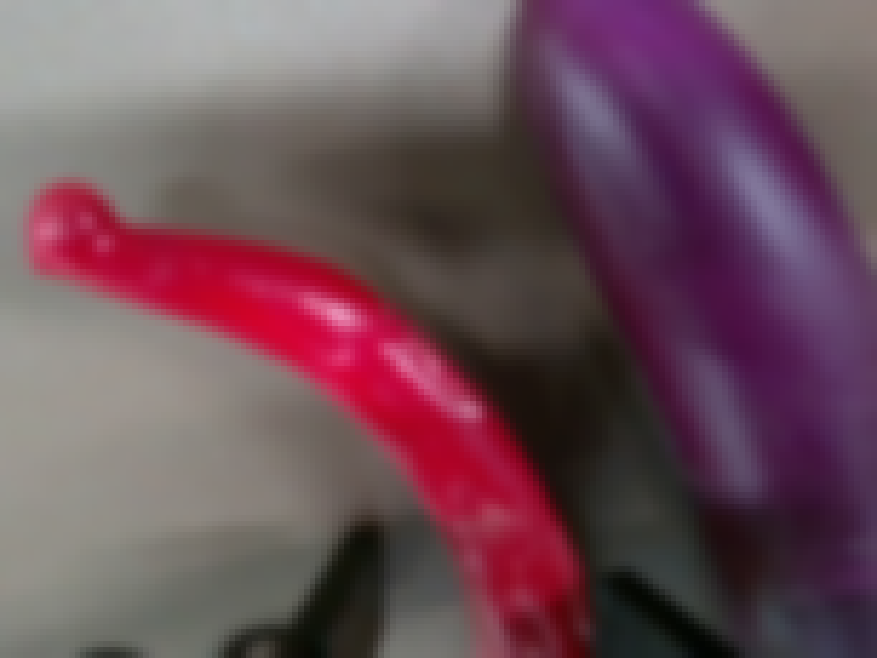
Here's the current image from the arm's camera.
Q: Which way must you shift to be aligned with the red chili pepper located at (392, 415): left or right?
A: My answer: left.
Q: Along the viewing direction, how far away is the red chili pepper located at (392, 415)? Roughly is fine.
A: Approximately 121 mm.
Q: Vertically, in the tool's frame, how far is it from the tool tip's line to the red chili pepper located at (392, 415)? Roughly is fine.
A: I'd say 45 mm up.
